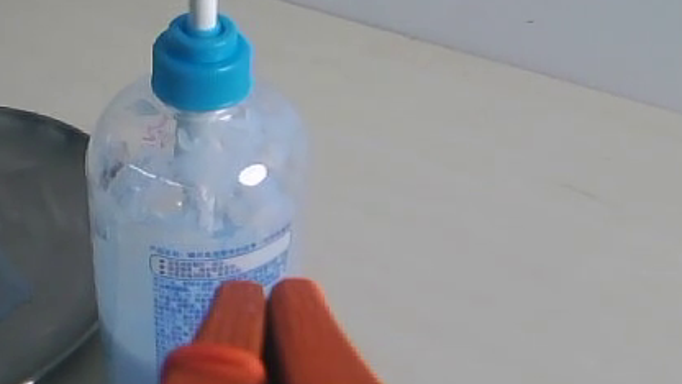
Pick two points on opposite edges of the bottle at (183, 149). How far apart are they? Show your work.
True span ≈ 8.1 cm
Opposite edges: (88, 158), (303, 139)
Apparent span = √((303 − 88)² + (158 − 139)²) = 216 px
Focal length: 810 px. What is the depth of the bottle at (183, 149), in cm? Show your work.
Distance = focal length × true span / apparent span = 810 × 8.1 / 216 = 30.4 cm
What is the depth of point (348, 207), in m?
0.528
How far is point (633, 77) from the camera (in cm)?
63.3
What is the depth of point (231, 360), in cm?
9.2
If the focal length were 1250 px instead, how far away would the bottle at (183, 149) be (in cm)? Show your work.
Distance = focal length × true span / apparent span = 1250 × 8.1 / 216 = 46.9 cm
